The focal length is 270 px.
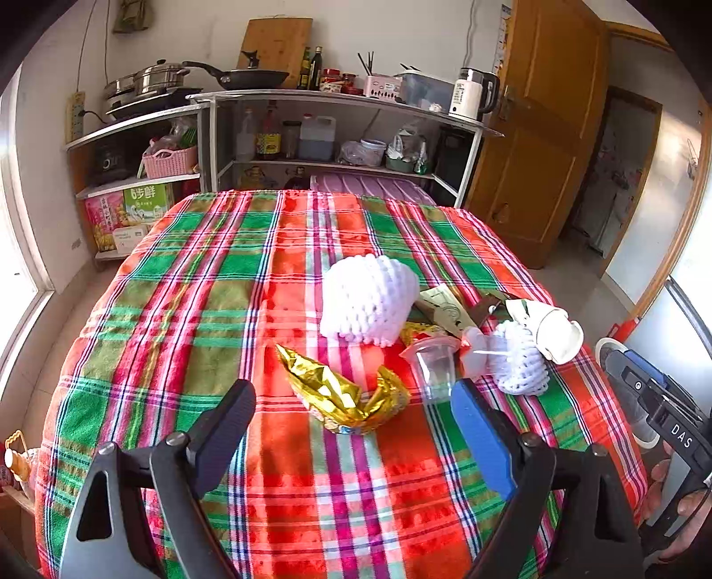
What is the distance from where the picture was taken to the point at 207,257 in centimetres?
27.7

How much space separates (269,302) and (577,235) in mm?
3429

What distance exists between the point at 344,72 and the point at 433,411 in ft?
4.499

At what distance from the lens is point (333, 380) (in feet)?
0.513

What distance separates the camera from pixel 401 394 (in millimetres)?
166

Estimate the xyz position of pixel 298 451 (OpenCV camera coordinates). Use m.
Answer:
(-0.032, 0.087, 0.147)

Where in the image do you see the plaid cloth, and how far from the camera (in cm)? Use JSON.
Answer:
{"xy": [187, 312], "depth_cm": 21.2}

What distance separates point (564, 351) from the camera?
0.173 meters

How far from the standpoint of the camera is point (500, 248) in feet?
1.344

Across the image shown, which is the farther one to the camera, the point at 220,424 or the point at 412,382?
the point at 412,382

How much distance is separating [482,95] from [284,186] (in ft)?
3.187

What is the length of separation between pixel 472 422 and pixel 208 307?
22.2 centimetres

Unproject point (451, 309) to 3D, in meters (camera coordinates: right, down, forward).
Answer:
(0.098, 0.003, 0.261)

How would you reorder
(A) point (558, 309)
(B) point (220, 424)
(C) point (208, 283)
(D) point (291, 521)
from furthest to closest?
(C) point (208, 283) → (A) point (558, 309) → (D) point (291, 521) → (B) point (220, 424)

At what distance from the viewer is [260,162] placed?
104.4 centimetres

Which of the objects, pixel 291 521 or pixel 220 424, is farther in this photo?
pixel 291 521

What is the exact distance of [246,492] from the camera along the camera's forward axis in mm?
121

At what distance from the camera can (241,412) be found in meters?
0.090
